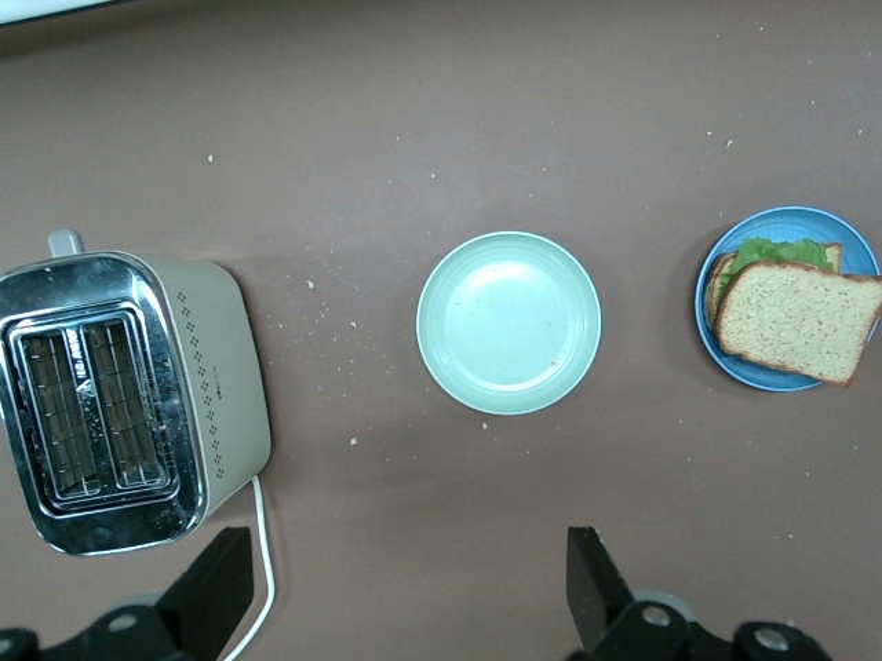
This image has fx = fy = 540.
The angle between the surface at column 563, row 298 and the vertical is 76°.
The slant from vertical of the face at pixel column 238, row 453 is 2°.
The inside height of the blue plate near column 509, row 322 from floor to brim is 15mm.
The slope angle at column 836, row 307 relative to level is 12°.
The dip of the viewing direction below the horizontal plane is 86°.
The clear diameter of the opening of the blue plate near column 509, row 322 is 186mm.
